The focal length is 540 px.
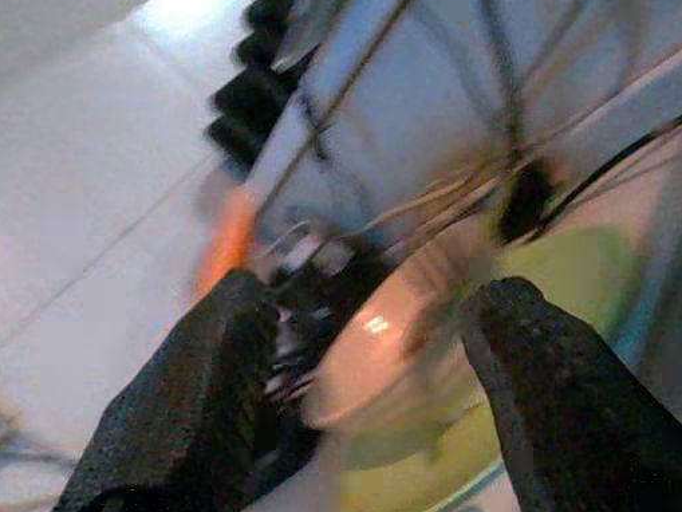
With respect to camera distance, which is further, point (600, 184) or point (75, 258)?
point (75, 258)

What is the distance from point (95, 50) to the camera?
84.4 centimetres

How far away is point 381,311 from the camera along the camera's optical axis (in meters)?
0.40

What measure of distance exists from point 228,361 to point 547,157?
0.41 meters

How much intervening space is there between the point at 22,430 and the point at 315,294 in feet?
1.33

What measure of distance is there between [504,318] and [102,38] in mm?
938

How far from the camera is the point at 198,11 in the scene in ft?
3.01

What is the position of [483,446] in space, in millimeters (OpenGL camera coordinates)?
(72, -98, -273)

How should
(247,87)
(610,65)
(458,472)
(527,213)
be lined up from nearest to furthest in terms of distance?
1. (458,472)
2. (610,65)
3. (527,213)
4. (247,87)

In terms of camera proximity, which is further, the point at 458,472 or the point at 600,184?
the point at 600,184

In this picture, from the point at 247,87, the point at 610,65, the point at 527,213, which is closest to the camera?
the point at 610,65

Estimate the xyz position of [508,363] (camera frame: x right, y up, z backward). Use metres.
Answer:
(0.026, -0.017, -0.084)

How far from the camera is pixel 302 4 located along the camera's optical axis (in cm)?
39.8

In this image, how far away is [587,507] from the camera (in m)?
0.06

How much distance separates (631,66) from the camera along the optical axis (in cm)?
35.3

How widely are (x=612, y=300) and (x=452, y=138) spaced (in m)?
0.25

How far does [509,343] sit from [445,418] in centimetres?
22.9

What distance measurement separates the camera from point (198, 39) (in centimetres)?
90.3

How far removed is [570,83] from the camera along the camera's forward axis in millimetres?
382

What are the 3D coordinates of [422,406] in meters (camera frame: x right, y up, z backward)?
(0.042, -0.078, -0.276)

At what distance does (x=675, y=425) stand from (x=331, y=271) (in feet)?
1.89

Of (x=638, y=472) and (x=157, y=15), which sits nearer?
(x=638, y=472)

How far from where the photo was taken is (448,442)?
0.985 feet
